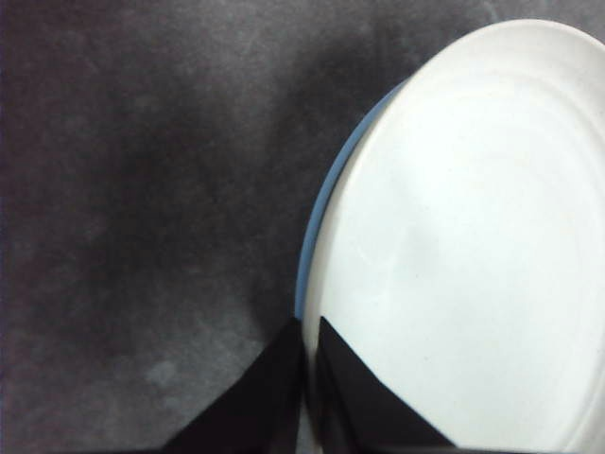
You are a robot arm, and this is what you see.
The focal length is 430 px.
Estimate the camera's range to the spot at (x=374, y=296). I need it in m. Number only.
0.133

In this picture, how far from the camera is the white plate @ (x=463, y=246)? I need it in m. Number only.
0.151

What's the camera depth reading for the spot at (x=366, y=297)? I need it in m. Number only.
0.131

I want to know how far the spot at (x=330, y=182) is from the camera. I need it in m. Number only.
0.106

